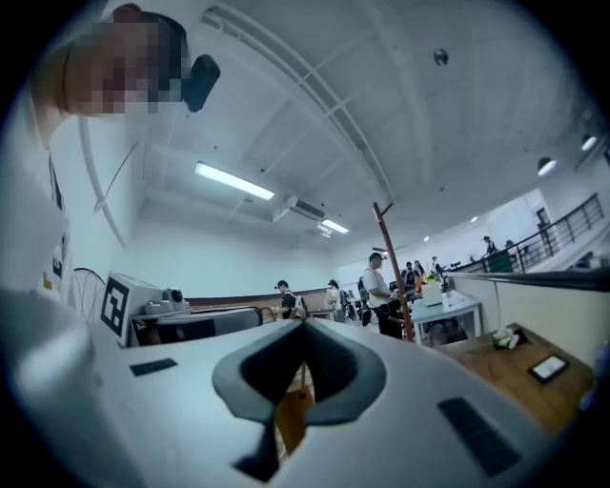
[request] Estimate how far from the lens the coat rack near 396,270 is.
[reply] The coat rack near 396,270 sits 2 ft from the camera.
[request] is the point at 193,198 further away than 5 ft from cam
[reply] yes
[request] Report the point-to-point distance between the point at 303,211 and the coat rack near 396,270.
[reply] Measured point to point, the point at 303,211 and the coat rack near 396,270 are 7 ft apart.
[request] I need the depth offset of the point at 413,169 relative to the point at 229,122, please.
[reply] Taking the point at 229,122 as the reference, the point at 413,169 is farther away by 4 ft.
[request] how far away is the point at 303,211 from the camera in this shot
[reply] In this image, the depth of the point at 303,211 is roughly 9 ft.
